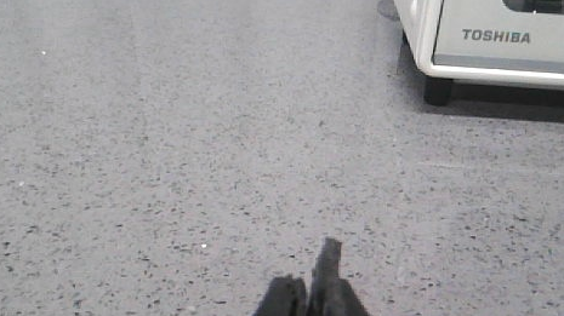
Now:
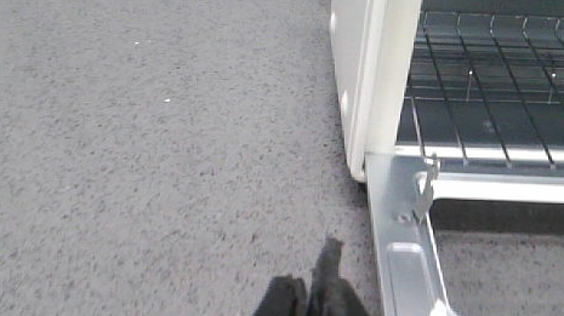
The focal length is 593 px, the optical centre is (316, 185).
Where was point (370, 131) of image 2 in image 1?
[441, 26]
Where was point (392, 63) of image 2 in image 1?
out of view
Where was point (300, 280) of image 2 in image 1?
on the gripper
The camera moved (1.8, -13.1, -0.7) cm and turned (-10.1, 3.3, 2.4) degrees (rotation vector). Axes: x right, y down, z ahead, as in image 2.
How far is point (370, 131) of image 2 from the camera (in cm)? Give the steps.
Same point in image 1: (441, 26)
Lens distortion: small
Corrected for the turn = (441, 26) rotated by (10.1, -3.3, -2.4) degrees = (403, -95)
Disparity in y = -95 - 131 = -226 px
Pixels from centre = -95 - 185 = -280 px
Depth = (focal length * move down - pixels from centre * move ahead) / disparity = (593 * (-13.1) - (-280) * (-0.7)) / (-226) = (-7768.3 - 196) / (-226) = -7964.3 / (-226) = 35.2 cm
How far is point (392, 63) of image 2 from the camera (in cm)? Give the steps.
Same point in image 1: out of view, so can't triangulate
Depth by eye ~ 32.3 cm
